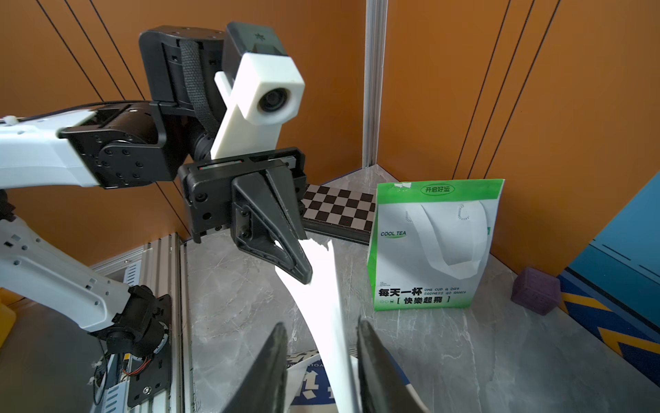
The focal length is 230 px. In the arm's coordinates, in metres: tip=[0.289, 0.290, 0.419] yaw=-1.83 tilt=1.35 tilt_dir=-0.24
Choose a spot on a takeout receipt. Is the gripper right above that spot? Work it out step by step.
Takeout receipt: at (321, 297)
Spot straight below the gripper: (329, 364)
Error right in the picture ≈ -0.004 m
Error up in the picture ≈ 0.029 m
Picture right, in the arm's axes = (cos(yaw), sin(yaw)) = (cos(-1.83), sin(-1.83)) = (-0.256, -0.967)
Picture up, in the arm's axes = (-sin(yaw), cos(yaw)) = (0.967, -0.256)
Move = error right * picture right + error up * picture up = -0.004 * (-0.256, -0.967) + 0.029 * (0.967, -0.256) = (0.029, -0.004) m
Goal = tip + move = (0.289, 0.290) + (0.029, -0.004) = (0.318, 0.286) m
Distance to move = sqrt(0.029^2 + (-0.004)^2) = 0.029 m
Lined up (within 0.02 m)? 0.029 >= 0.02, so no
